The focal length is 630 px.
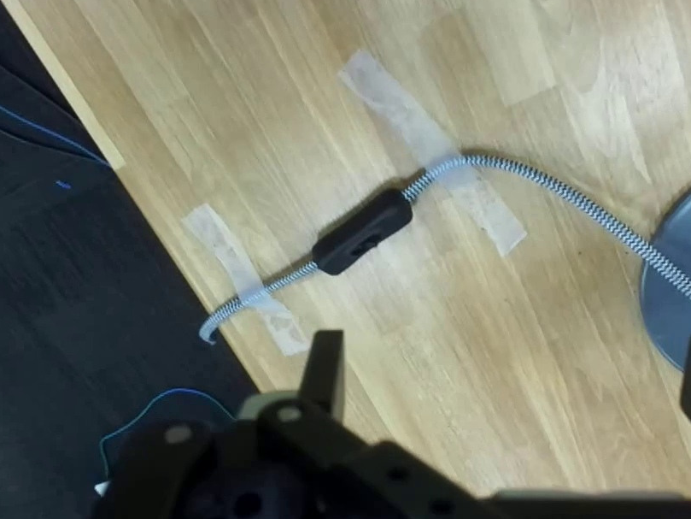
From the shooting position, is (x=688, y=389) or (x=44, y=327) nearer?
(x=688, y=389)

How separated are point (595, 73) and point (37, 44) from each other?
27.8 centimetres

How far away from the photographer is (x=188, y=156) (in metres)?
0.345

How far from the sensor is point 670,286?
320 mm

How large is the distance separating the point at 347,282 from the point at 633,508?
276mm

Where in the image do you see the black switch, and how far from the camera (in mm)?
[364, 231], 320 mm

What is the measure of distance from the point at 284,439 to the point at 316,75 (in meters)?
0.239

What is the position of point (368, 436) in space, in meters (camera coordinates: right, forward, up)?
(0.016, 0.411, -0.117)

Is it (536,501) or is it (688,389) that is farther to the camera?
(688,389)

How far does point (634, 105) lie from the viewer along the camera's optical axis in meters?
0.293

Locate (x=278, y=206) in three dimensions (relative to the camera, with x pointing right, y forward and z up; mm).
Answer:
(-36, 348, 29)

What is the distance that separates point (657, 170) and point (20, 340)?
54.15 inches

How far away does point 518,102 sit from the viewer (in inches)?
11.87

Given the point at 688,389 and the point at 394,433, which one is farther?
the point at 394,433

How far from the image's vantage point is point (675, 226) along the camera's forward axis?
30.8 cm

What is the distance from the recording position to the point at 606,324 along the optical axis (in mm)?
345

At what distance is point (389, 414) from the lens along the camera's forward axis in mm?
400

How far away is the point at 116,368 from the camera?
1370mm

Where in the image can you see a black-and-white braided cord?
(590, 207)
